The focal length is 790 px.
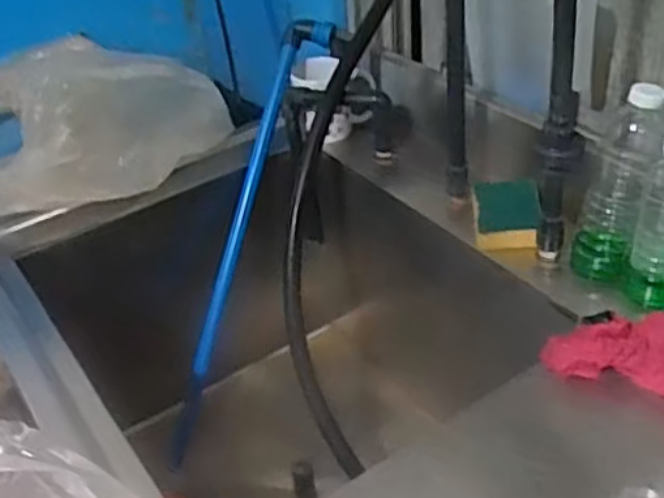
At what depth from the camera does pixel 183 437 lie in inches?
44.17

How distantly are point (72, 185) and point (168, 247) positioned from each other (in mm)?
159

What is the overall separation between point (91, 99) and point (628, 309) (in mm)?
697

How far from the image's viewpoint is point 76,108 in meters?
1.019

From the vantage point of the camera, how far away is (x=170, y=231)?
3.698 ft

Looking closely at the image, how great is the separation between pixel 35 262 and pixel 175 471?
351mm

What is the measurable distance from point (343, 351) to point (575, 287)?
51.9cm

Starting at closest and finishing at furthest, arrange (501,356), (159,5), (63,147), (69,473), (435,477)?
(69,473)
(435,477)
(63,147)
(501,356)
(159,5)

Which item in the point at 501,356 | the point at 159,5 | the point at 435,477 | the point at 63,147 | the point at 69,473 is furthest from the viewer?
the point at 159,5

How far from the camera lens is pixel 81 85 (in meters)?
1.019

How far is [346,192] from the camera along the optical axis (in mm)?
1133

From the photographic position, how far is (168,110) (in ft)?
3.539

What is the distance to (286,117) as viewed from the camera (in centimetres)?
111.2

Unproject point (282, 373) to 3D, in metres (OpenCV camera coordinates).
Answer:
(-0.074, 0.185, 1.181)

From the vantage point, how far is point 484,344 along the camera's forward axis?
115.1 cm

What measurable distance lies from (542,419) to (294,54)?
0.638 meters

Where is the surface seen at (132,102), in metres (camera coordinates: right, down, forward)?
(-0.259, -0.191, 1.039)

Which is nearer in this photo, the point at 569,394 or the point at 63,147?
the point at 569,394

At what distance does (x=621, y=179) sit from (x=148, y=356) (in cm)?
69.5

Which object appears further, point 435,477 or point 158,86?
point 158,86

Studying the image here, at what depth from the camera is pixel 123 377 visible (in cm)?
113.6

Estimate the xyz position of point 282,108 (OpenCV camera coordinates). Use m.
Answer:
(-0.069, -0.196, 1.113)
